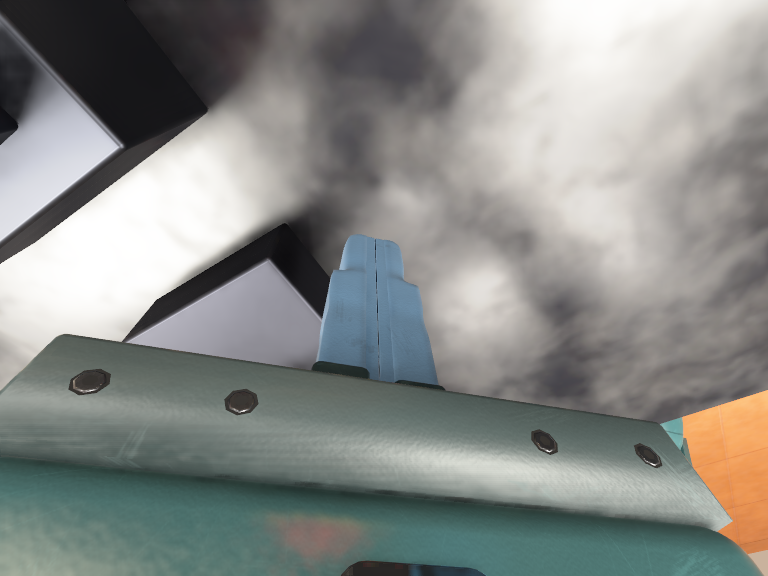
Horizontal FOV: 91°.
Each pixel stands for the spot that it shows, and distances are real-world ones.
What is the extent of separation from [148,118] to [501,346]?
226 millimetres

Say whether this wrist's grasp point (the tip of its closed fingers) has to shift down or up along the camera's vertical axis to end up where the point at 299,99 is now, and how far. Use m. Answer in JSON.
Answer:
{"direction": "up", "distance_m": 0.073}

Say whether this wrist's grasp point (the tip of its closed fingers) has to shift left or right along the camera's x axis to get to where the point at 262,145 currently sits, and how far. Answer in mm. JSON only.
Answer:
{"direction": "left", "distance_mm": 52}

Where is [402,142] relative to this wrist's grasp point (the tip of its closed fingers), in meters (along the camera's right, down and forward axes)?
(0.015, -0.058, 0.030)

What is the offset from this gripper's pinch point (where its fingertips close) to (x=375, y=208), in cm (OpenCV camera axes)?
(0.1, -3.0, 4.9)

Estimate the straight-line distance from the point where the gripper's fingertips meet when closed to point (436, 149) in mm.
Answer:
72

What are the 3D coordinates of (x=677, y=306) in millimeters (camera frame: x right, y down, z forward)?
(185, 12, 240)

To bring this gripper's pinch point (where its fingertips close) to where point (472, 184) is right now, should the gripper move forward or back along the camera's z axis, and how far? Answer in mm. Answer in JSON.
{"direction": "forward", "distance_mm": 42}

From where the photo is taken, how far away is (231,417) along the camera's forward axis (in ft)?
0.179

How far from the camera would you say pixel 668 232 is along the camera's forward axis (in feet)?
0.694

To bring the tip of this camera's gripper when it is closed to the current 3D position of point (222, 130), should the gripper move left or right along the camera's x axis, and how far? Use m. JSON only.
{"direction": "left", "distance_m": 0.070}

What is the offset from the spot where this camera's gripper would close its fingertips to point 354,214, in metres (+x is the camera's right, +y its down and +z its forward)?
(-0.010, -0.028, 0.050)

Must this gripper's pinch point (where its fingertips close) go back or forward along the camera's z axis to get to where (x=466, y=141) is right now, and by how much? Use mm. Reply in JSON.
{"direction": "forward", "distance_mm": 30}

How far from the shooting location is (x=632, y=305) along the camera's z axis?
23.9 cm

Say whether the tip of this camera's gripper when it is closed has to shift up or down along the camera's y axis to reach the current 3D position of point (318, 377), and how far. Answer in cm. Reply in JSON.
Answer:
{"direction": "down", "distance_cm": 2.7}

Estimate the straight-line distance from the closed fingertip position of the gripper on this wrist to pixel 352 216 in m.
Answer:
0.058

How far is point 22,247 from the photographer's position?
184 mm

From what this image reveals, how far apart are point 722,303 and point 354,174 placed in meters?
0.243

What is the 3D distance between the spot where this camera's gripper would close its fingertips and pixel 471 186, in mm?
78

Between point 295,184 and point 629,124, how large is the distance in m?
0.163
